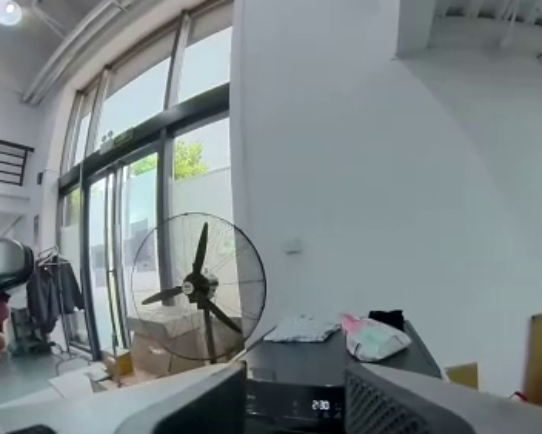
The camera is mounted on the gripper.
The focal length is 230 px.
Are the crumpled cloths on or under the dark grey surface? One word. On.
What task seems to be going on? The robot seems to be handling laundry, though the exact step isn't clear.
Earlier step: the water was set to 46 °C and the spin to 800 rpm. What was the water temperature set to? 46 °C
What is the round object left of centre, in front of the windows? It is a large fan with dark blades and a round wire guard.
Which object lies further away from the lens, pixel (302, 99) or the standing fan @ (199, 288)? Pixel (302, 99)
